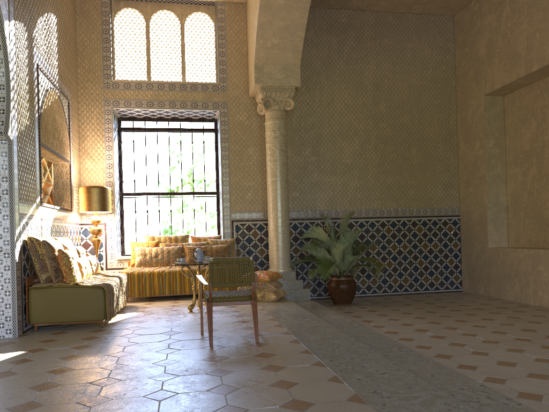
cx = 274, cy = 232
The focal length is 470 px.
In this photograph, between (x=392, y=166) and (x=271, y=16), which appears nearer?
(x=271, y=16)

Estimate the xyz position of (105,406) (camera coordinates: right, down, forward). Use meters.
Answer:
(-1.52, 1.56, 4.26)

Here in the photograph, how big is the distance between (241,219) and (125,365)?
7.78 meters

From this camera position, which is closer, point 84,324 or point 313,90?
point 84,324

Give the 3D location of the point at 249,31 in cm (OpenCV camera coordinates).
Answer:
(-67, -538, 1273)

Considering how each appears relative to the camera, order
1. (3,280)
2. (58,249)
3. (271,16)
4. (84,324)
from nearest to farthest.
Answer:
(3,280)
(58,249)
(84,324)
(271,16)

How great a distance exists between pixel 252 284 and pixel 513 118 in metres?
9.87

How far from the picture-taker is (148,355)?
240 inches

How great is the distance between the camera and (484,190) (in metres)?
13.1

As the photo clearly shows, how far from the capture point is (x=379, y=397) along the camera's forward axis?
4314mm

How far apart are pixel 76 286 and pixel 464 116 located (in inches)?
456

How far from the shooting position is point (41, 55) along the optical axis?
363 inches

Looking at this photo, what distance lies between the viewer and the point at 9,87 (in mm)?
7419

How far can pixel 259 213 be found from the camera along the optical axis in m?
13.2

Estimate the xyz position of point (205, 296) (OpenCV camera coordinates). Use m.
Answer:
(-1.00, 0.94, 6.92)

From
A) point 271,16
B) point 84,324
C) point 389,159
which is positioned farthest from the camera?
point 389,159

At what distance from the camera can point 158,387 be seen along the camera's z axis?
4765 millimetres

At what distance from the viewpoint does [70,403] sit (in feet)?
14.4

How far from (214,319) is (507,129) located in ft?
32.1

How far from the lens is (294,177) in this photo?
13423mm

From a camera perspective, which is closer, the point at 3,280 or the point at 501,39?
the point at 3,280

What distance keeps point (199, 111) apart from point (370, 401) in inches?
416

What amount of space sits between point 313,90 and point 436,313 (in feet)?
22.9
